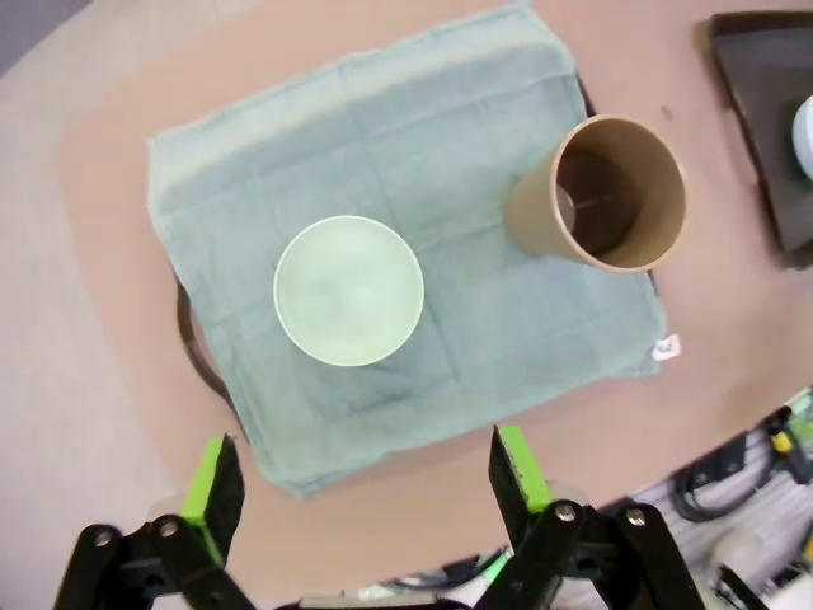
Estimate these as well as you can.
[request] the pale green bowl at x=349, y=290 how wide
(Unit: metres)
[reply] about 0.120m
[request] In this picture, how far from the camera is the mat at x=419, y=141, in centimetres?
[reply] about 37.5cm
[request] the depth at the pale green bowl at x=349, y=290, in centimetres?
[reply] about 39.3cm
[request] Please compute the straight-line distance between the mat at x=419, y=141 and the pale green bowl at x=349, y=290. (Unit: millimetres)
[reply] about 141mm
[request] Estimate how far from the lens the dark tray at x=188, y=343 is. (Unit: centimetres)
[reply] about 38.4cm
